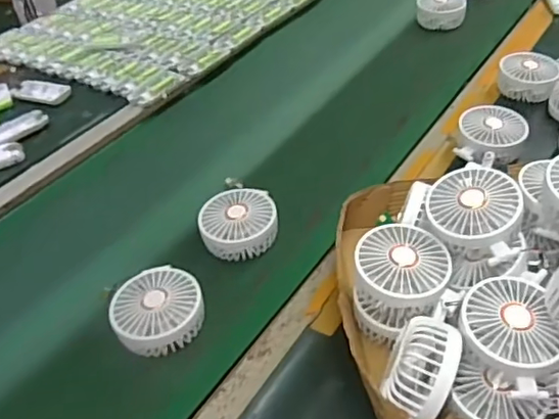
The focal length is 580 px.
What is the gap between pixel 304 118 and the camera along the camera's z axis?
2.721ft

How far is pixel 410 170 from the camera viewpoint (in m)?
0.737

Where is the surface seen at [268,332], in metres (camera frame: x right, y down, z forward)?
(-0.010, 0.123, 0.580)

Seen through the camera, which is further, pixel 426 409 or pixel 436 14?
pixel 436 14

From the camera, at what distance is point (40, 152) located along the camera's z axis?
33.23 inches

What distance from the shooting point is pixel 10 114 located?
90.8 centimetres

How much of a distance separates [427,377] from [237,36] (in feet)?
2.452

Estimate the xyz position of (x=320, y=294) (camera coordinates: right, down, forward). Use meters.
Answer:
(0.044, 0.089, 0.604)

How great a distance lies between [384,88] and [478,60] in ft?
0.595

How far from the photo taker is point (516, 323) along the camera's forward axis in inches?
18.10

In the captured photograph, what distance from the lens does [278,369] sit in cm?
54.8

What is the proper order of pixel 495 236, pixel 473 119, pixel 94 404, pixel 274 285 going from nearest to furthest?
pixel 495 236
pixel 94 404
pixel 274 285
pixel 473 119

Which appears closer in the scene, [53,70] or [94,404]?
[94,404]

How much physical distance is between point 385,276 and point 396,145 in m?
0.311

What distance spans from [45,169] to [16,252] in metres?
0.126

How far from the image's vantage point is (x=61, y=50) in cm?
104.4

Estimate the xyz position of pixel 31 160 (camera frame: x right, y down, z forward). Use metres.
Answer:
(-0.343, -0.068, 0.836)

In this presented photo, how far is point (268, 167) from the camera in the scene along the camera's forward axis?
76.3 cm

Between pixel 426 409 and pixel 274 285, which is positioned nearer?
pixel 426 409

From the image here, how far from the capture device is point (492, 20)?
992 mm

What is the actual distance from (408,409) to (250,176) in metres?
0.391

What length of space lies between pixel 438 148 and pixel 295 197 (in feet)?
0.687

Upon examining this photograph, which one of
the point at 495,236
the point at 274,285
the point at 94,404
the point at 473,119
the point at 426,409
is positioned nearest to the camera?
the point at 426,409
